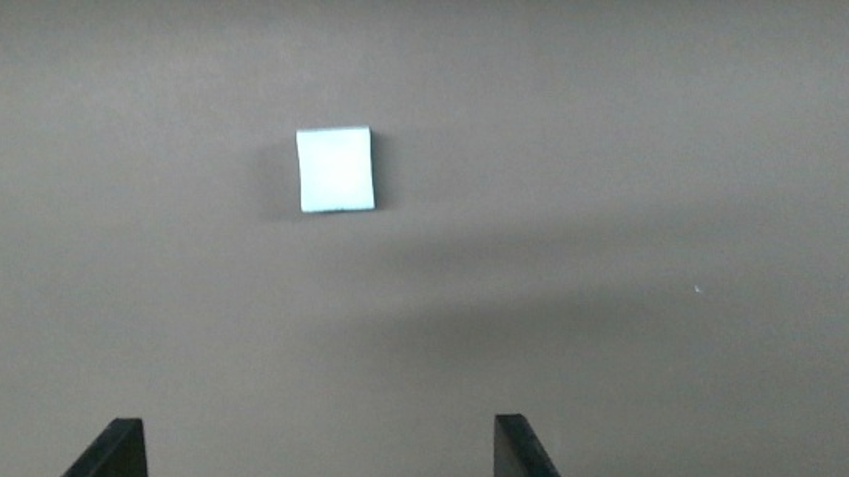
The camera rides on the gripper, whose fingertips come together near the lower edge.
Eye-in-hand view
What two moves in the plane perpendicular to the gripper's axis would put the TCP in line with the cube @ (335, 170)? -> Left 9mm, then up 81mm.
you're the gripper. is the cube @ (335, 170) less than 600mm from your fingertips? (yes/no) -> Yes.
